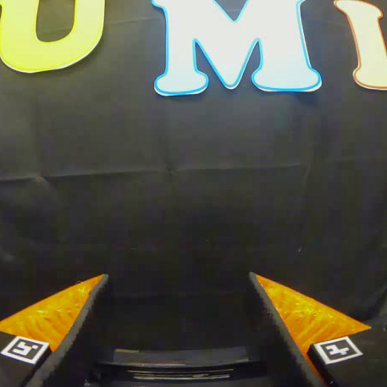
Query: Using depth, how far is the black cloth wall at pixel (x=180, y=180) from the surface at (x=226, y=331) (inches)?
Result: 21.7
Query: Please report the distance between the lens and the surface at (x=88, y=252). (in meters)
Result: 0.632
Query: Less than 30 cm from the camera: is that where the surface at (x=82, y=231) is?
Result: no
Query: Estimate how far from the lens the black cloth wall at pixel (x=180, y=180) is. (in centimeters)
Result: 58.0
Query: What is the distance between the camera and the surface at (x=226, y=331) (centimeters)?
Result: 74.1
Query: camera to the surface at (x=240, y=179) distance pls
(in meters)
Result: 0.579
